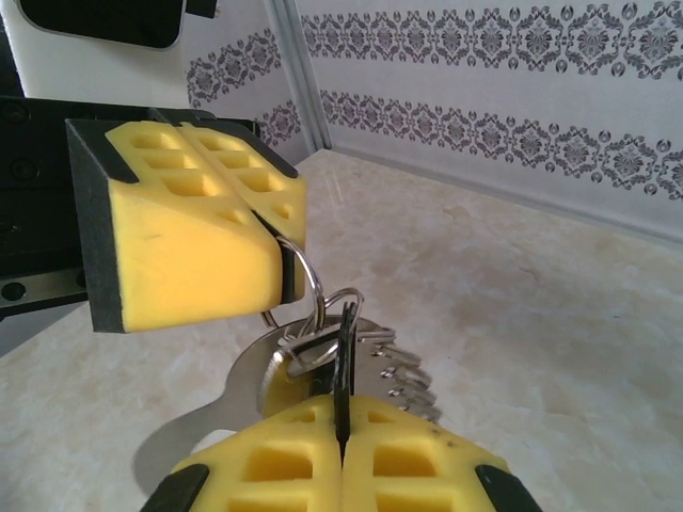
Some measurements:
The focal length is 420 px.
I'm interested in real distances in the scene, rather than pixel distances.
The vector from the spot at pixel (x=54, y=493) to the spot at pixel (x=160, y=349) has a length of 17.8 centimeters.
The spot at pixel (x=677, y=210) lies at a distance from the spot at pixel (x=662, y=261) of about 7.2 centimeters.
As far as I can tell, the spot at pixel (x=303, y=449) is 7.0 centimeters from the camera.
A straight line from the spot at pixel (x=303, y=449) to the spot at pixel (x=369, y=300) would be 45.0 centimeters long.
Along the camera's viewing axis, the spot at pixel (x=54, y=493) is 41.7 centimeters out.
